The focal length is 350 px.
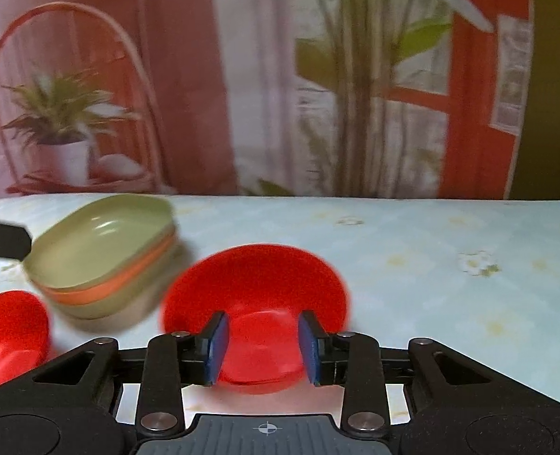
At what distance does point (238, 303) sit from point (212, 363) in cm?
16.5

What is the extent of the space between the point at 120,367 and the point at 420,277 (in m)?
0.268

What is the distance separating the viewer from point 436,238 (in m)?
0.337

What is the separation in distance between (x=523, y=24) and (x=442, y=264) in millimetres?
314

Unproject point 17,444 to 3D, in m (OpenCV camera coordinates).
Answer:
(-0.043, 0.036, 0.037)

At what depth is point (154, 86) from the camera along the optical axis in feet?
1.481

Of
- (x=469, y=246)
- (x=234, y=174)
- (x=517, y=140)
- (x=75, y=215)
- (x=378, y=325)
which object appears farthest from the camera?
(x=234, y=174)

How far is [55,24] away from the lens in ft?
1.324

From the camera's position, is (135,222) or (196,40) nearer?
(135,222)

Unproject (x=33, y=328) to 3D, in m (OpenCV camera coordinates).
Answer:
(-0.196, 0.080, 0.223)

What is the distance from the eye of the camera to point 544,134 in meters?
0.371

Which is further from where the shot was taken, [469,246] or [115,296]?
[469,246]

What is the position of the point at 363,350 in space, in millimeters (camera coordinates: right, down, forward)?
(23, 33, 88)

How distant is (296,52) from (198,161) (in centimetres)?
22.0

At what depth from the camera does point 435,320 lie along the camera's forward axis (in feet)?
0.820

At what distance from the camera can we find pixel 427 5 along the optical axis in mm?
321

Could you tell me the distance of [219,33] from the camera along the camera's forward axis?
394mm

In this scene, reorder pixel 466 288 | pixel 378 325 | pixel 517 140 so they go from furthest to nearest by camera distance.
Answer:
pixel 517 140 → pixel 466 288 → pixel 378 325

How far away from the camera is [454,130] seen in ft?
1.297

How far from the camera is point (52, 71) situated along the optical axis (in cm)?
45.6

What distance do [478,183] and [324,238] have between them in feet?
0.807

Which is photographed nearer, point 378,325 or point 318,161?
point 378,325

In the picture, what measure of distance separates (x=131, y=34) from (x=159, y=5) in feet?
0.202
